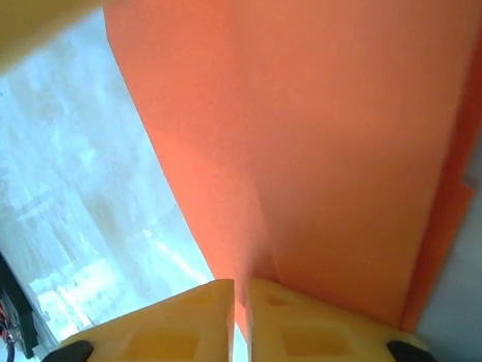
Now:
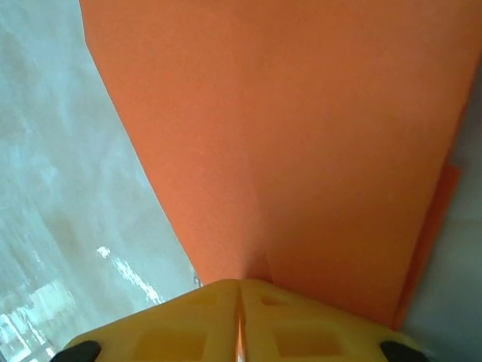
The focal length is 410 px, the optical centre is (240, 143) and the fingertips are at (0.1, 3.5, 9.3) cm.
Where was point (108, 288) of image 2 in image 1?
[146, 271]
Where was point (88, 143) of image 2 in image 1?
[125, 125]
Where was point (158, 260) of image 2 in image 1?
[192, 247]
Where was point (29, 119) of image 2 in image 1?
[67, 99]
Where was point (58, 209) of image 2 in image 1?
[97, 192]
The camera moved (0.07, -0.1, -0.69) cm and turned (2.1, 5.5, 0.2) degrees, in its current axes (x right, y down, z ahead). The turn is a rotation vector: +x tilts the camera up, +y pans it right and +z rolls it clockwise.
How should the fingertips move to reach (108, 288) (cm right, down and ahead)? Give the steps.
In image 1: (146, 271)
Lens distortion: small
Corrected for the turn = (146, 271) rotated by (-2.1, -5.5, -0.2) degrees = (103, 292)
Shift in x = 103 − 108 = -5 px, too small to triangulate
Depth by eye ≈ 14.0 cm
Right of the camera = (x − centre x) × depth / focal length = (108 − 240) × 14.0 / 410 = -4.5 cm
Down from the camera = (y − centre y) × depth / focal length = (288 − 143) × 14.0 / 410 = 5.0 cm
Offset = (right, down, depth) − fingertips = (-4.5, 5.0, 14.0) − (0.1, 3.5, 9.3) = (-4.6, 1.5, 4.7) cm
Is that point where the fingertips would close? no
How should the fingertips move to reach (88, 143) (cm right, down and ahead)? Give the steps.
In image 1: (125, 125)
Lens distortion: small
Corrected for the turn = (125, 125) rotated by (-2.1, -5.5, -0.2) degrees = (81, 140)
Shift in x = 81 − 88 = -7 px, too small to triangulate
Depth by eye ≈ 12.3 cm
Right of the camera = (x − centre x) × depth / focal length = (88 − 240) × 12.3 / 410 = -4.6 cm
Down from the camera = (y − centre y) × depth / focal length = (143 − 143) × 12.3 / 410 = 0.0 cm
Offset = (right, down, depth) − fingertips = (-4.6, 0.0, 12.3) − (0.1, 3.5, 9.3) = (-4.7, -3.5, 3.0) cm
Is that point where the fingertips would close? no
